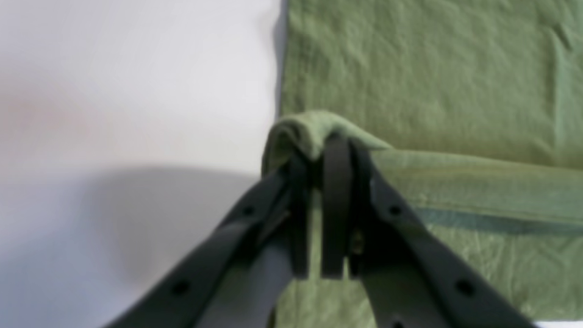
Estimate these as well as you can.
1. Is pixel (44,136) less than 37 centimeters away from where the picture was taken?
yes
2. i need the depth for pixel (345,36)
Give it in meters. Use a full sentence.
The camera sees pixel (345,36) at a depth of 0.190 meters.
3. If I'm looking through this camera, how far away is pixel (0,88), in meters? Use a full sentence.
Pixel (0,88) appears at a camera distance of 0.171 meters.
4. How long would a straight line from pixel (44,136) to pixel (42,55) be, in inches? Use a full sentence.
A straight line from pixel (44,136) to pixel (42,55) would be 1.7 inches long.
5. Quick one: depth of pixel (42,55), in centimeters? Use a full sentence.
Pixel (42,55) lies at roughly 17.8 centimeters from the camera.
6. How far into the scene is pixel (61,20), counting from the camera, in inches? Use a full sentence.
The distance between the lens and pixel (61,20) is 7.3 inches.
